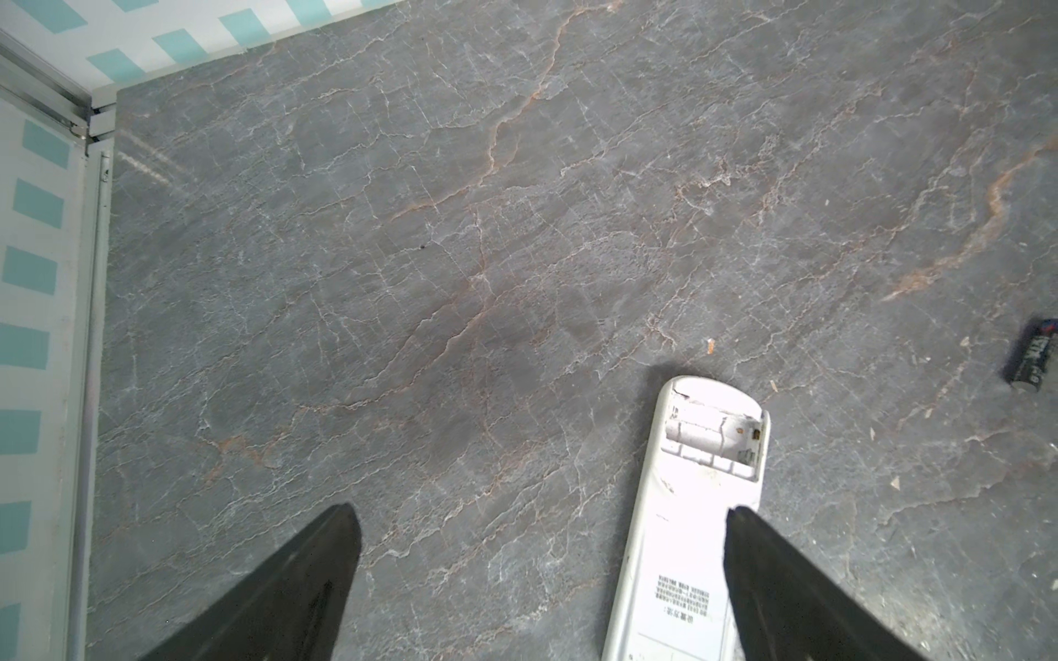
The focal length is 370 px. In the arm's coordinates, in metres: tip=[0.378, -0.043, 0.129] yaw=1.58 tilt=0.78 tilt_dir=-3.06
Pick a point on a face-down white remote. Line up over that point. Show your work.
Face-down white remote: pixel (675, 544)
Where the gripper would land: (548, 485)
Error right in the picture: about 0.063 m
Error up in the picture: about -0.025 m
Picture right, in the arm's axes = (cos(yaw), sin(yaw)) = (cos(1.58), sin(1.58)) = (-0.009, 1.000)
Picture up, in the arm's axes = (-sin(yaw), cos(yaw)) = (-1.000, -0.009)
Move = error right * picture right + error up * picture up = 0.063 * (-0.009, 1.000) + (-0.025) * (-1.000, -0.009) = (0.024, 0.063) m
New position = tip + move = (0.378, -0.043) + (0.024, 0.063) = (0.402, 0.020) m
Distance to move = sqrt(0.024^2 + 0.063^2) = 0.067 m
Lined up before the move (within 0.02 m)? 0.067 >= 0.02, so no
